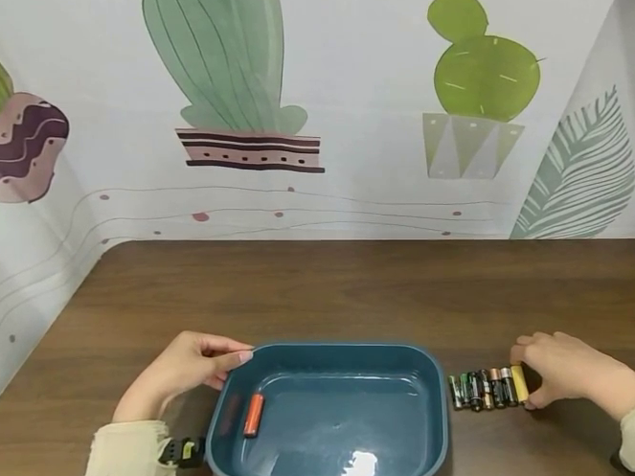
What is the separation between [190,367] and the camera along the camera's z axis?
19.68 inches

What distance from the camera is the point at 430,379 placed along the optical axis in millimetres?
534

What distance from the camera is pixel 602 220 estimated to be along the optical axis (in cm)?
65.6

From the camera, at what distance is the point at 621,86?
0.475 meters

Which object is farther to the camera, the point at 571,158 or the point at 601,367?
the point at 571,158

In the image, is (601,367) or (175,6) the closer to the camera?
(601,367)

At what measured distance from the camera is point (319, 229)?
0.763 meters

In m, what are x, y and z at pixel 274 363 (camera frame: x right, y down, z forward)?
(-0.050, 0.173, 0.597)

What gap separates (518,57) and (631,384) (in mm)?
382

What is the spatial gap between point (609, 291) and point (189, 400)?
1.961ft

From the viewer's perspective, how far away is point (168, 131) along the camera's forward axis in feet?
2.127

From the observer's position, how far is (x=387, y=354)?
559 mm

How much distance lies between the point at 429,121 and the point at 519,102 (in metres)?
0.113

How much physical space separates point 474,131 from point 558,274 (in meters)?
0.298

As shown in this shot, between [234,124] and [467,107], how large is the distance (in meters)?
0.300

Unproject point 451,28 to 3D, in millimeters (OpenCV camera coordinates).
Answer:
(139, -246, 443)

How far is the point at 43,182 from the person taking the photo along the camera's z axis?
25.90 inches

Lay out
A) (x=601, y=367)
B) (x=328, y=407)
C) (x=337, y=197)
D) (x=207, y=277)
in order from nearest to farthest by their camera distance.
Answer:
(x=601, y=367)
(x=328, y=407)
(x=337, y=197)
(x=207, y=277)

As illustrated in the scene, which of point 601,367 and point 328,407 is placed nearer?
point 601,367

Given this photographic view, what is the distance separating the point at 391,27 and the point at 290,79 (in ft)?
0.462

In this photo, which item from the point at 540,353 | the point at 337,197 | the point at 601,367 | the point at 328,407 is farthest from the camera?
the point at 337,197

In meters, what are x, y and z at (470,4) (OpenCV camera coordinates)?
(0.152, -0.263, 0.418)

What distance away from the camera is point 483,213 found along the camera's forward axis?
2.203ft
